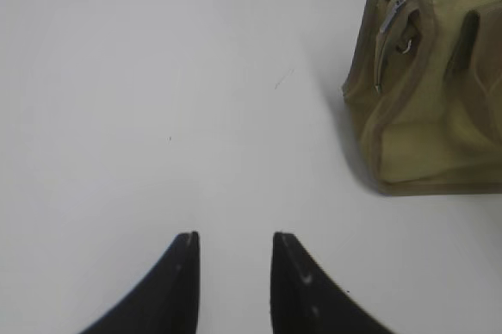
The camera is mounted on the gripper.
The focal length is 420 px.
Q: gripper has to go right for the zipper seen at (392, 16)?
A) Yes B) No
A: A
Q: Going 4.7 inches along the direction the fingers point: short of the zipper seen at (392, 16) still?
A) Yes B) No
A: A
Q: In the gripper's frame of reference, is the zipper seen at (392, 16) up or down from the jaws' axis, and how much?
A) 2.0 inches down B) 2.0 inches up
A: B
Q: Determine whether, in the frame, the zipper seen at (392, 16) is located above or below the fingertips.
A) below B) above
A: B
